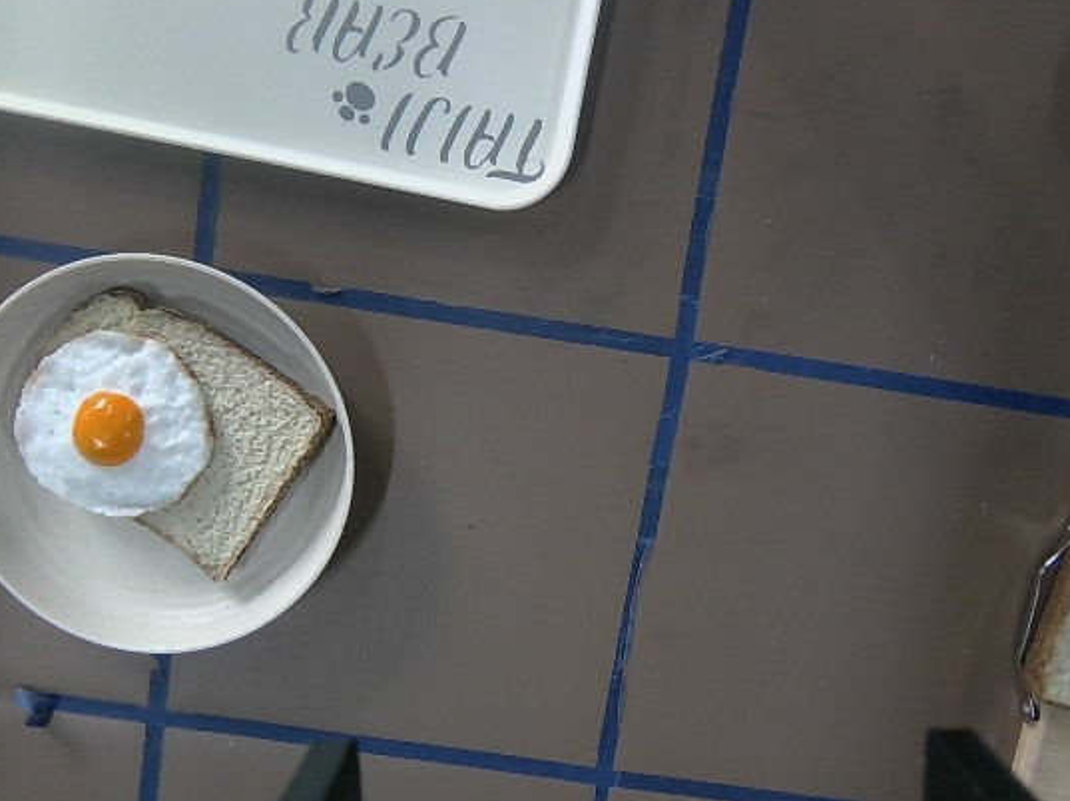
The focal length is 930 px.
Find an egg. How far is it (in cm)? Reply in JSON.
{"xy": [114, 435], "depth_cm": 44.1}
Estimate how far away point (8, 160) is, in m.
0.454
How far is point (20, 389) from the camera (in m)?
0.463
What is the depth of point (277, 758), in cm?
50.4
